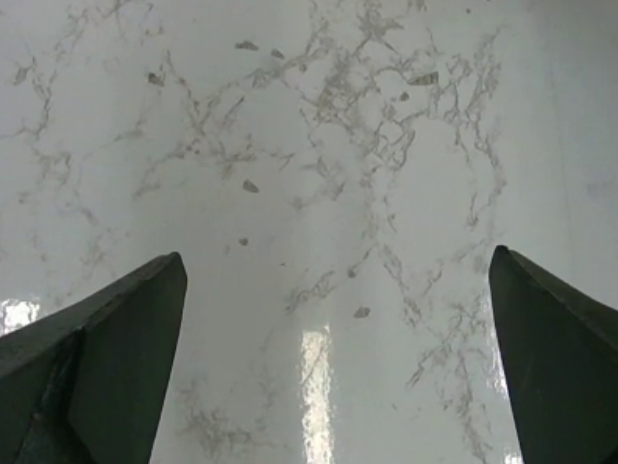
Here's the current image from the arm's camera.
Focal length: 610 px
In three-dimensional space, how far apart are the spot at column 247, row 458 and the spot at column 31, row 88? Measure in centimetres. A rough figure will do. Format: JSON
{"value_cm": 24}
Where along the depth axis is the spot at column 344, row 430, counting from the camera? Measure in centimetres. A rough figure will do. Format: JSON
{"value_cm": 37}
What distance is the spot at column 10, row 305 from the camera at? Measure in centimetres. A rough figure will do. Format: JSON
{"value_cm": 33}
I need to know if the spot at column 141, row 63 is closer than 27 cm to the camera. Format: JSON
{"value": false}
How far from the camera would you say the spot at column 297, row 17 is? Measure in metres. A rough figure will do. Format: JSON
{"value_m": 0.40}
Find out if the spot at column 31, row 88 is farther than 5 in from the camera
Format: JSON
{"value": true}
